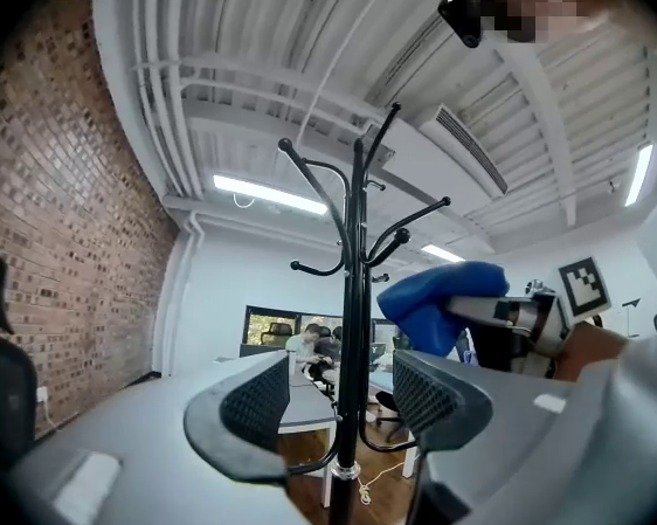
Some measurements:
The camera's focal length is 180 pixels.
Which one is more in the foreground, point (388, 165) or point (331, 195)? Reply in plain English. That would be point (388, 165).
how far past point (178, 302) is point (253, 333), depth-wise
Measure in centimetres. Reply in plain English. That's about 59 centimeters.
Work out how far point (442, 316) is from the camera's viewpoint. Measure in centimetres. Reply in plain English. Somewhere near 20 centimeters.
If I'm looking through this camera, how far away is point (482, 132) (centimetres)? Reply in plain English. That's 115 centimeters.
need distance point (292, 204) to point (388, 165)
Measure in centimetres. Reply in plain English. They're about 101 centimeters apart.
